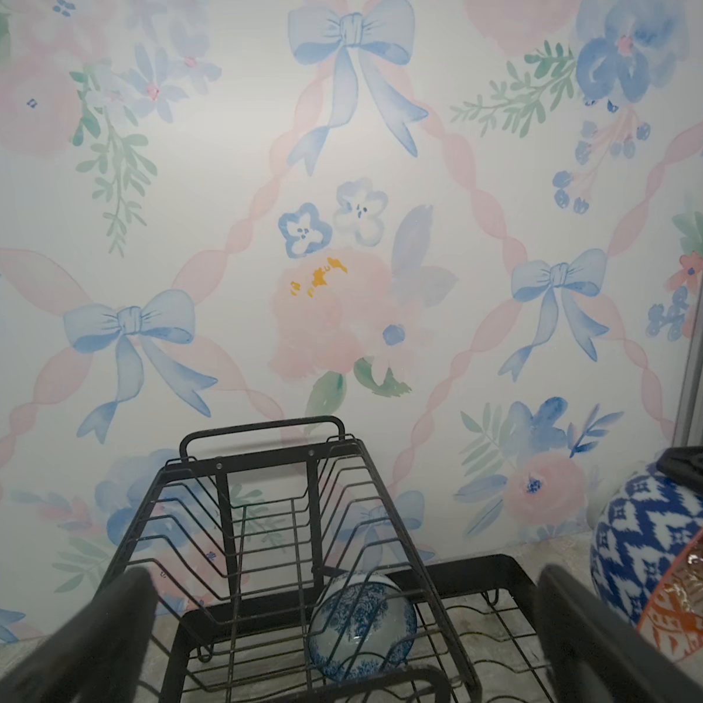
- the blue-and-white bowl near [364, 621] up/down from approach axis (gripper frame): Down by 0.38 m
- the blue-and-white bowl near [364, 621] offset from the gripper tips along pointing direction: 0.23 m
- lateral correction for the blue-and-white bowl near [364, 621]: Right
